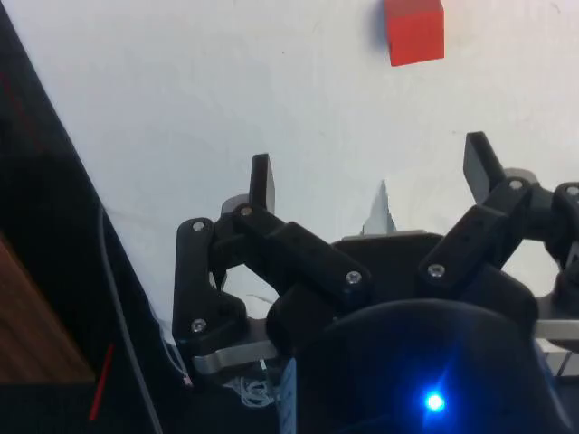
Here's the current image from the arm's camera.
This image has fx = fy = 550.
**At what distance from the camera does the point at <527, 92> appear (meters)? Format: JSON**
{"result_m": 0.593}

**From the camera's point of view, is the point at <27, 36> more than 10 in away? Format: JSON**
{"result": true}

